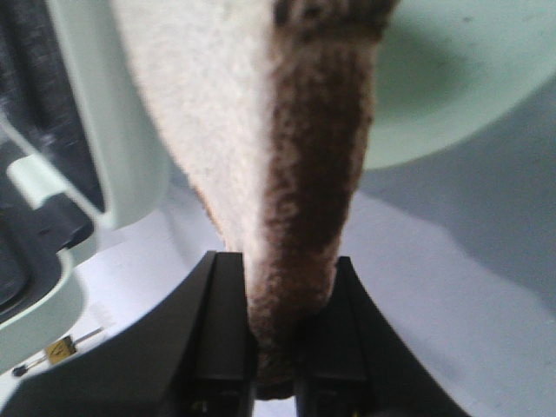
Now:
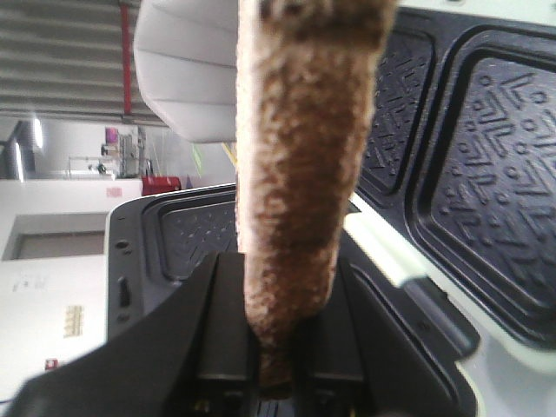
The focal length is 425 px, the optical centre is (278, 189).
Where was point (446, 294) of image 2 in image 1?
[72, 199]
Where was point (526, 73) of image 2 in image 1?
out of view
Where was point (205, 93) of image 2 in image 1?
out of view
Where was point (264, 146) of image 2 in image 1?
moved
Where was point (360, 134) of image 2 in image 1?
on the gripper
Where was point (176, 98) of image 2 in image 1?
out of view
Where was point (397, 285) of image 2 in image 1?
[37, 207]
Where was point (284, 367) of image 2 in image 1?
on the gripper
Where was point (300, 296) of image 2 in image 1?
on the gripper
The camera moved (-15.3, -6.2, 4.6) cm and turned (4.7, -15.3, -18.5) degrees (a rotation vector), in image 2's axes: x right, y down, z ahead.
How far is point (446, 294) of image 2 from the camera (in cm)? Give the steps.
Same point in image 1: (72, 199)
Lens distortion: small
Corrected for the turn = (72, 199) rotated by (-4.7, 15.3, 18.5) degrees = (198, 188)
Parallax in x = 198 - 446 = -248 px
Pixels from centre = 198 - 278 = -80 px
Depth = (focal length · move right - pixels from centre · move ahead) / parallax = (425 · (-15.3) - (-80) · 4.6) / (-248) = (-6502.5 - (-368)) / (-248) = -6134.5 / (-248) = 24.7 cm
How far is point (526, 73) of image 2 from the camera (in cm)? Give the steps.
Same point in image 1: out of view, so can't triangulate
Estimated depth ≈ 20.7 cm
